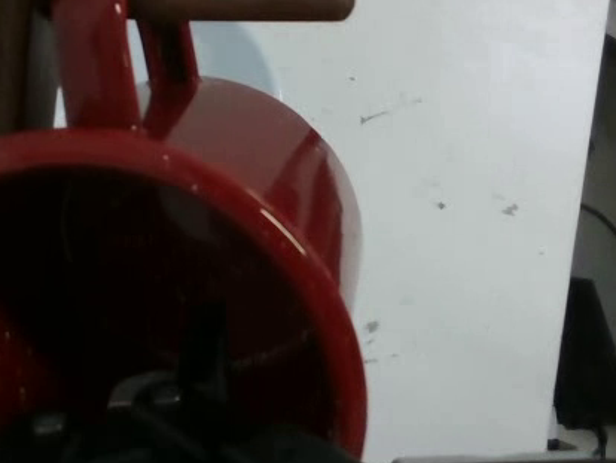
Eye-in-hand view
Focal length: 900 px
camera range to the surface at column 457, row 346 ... 49.6 centimetres.
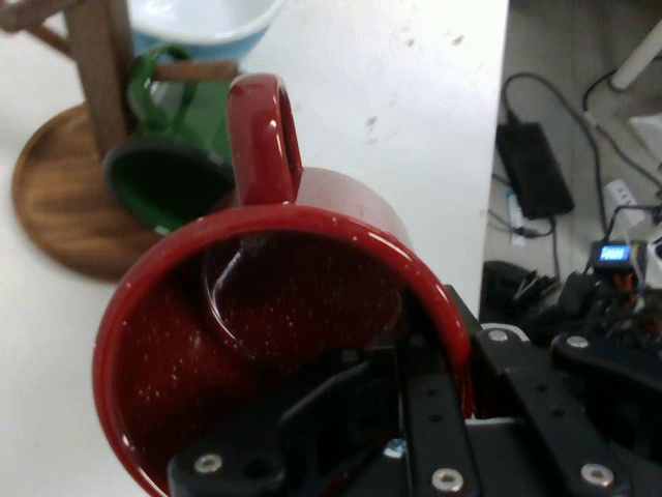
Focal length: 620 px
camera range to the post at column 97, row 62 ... 30.0 centimetres.
